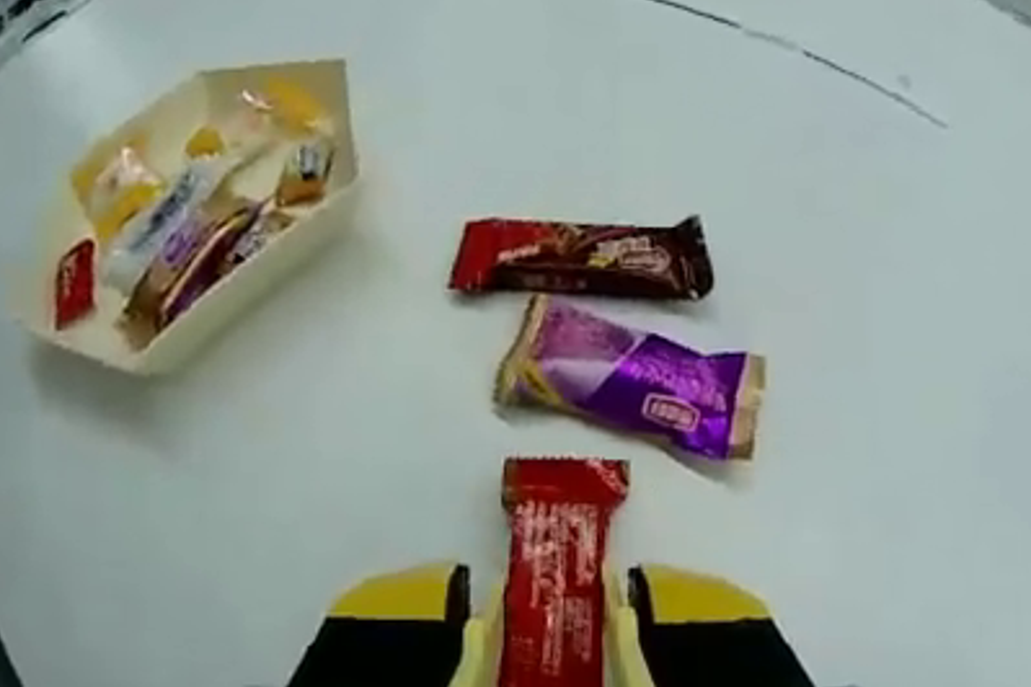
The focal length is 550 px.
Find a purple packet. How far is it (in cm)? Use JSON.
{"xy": [631, 383], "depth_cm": 17.0}
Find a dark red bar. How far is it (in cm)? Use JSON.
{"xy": [582, 254], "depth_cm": 20.1}
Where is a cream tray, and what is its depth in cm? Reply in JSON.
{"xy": [208, 218], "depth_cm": 20.0}
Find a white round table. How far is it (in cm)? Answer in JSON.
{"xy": [978, 342], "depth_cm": 19.2}
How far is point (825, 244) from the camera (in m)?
0.22
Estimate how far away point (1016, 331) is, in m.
0.20
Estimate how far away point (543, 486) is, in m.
0.15
